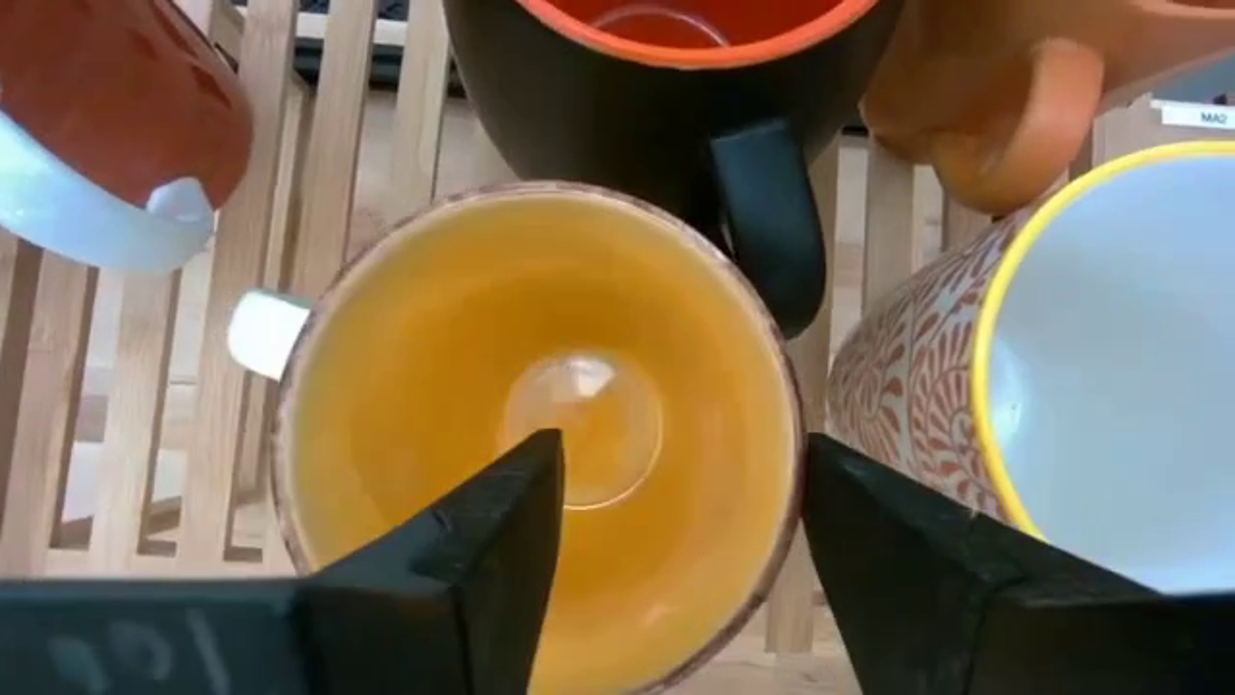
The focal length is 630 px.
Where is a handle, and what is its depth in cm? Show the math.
Pixel: (757, 153)
Edges: (751, 127), (798, 332)
Size in pixels = √((798 - 751)² + (332 - 127)²) = 210 px
Actual size ≈ 3.9 cm
Distance from the camera = focal length · actual size / size in pixels = 630 · 3.9 / 210 = 11.7 cm
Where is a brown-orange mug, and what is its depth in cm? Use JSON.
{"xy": [1000, 70], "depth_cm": 14.4}
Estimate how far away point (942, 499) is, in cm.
7.8
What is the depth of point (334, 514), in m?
0.098
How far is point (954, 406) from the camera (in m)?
0.112
